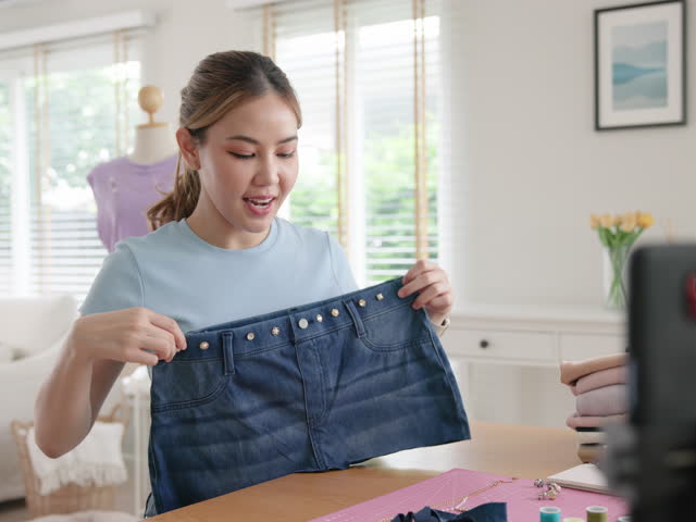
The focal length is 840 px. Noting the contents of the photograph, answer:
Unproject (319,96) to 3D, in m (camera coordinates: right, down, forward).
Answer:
(-0.14, -0.83, 4.26)

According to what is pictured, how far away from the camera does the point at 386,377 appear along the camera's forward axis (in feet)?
4.98

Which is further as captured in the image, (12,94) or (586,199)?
(12,94)

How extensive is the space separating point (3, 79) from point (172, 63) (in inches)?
57.6

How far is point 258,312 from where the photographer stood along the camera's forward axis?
162 centimetres

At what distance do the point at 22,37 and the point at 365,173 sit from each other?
259 centimetres

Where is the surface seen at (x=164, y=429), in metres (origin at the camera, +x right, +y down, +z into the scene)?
(-0.29, 0.27, 1.36)

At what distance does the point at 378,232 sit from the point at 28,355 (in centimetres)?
205

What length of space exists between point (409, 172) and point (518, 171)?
556 millimetres

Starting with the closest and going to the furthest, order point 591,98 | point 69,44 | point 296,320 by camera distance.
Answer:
point 296,320
point 591,98
point 69,44

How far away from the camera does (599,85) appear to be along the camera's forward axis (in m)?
3.44

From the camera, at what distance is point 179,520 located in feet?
3.87

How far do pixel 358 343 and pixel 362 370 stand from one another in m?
0.05

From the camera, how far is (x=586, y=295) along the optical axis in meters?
3.50

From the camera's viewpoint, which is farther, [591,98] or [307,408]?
[591,98]

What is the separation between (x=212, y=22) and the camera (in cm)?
464

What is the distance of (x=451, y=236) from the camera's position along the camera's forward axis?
388cm

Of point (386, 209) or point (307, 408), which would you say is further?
point (386, 209)

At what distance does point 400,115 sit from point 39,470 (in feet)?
7.53

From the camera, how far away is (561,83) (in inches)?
140

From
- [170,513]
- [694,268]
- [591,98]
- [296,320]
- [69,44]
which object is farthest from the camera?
[69,44]

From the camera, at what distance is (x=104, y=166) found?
372 centimetres

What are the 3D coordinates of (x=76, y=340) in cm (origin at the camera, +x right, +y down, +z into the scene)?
(-40, 12, 125)
